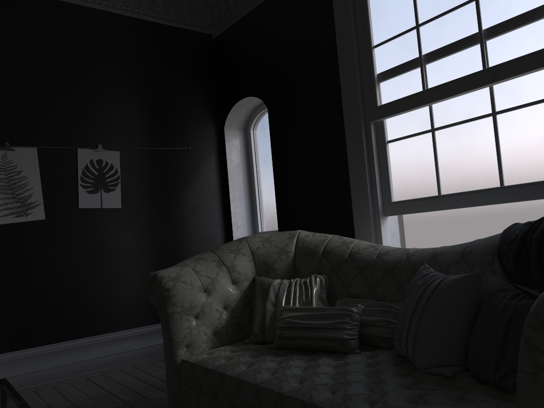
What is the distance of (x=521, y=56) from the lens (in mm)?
2681

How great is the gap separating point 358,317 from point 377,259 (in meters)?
0.48

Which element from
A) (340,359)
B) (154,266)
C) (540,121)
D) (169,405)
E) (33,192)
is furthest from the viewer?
(154,266)

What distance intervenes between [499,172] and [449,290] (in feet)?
3.88

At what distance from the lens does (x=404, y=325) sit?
7.40 ft

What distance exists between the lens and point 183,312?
115 inches

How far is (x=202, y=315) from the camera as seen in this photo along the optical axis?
9.83ft

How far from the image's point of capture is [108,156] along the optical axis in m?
4.62

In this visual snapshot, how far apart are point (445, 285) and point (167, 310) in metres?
1.66

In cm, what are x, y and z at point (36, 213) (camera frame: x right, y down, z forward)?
(-210, 0, 419)

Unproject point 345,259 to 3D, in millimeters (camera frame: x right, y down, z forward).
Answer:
(477, 299, 3053)

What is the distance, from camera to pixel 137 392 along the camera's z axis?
363cm

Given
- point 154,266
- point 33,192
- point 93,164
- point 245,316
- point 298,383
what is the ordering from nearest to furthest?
point 298,383
point 245,316
point 33,192
point 93,164
point 154,266

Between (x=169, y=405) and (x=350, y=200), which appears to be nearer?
(x=169, y=405)

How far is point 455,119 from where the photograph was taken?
3.10 meters

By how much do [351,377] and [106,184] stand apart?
3343 mm

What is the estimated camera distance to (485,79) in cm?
284

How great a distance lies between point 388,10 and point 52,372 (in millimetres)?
4041

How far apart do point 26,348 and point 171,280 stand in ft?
6.40

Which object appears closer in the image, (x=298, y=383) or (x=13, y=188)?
(x=298, y=383)

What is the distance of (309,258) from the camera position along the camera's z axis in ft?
10.6

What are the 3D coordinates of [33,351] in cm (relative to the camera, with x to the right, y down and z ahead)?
(-206, 119, 406)

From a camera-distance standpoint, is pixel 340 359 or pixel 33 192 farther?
pixel 33 192
